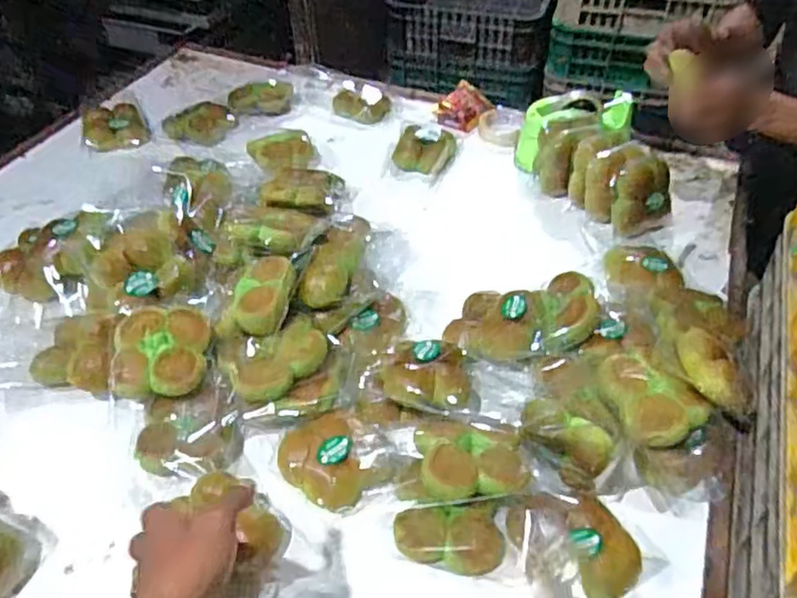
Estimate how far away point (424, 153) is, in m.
1.12
